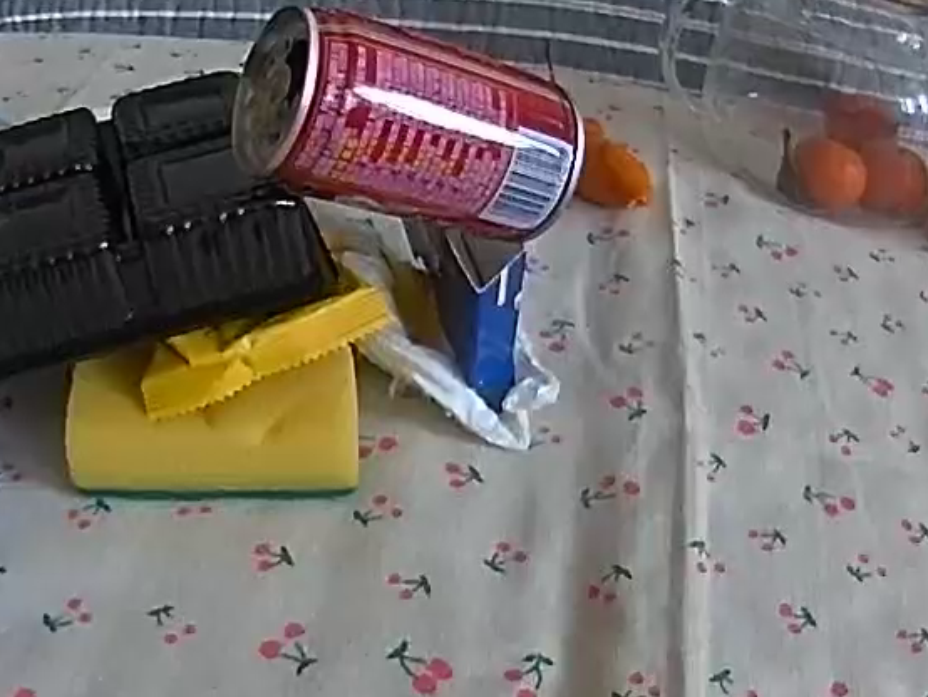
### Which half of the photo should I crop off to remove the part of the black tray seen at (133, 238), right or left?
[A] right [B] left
[B]

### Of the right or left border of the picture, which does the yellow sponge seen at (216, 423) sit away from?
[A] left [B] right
[B]

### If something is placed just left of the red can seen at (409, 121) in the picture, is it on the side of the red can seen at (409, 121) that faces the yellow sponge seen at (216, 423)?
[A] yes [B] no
[A]

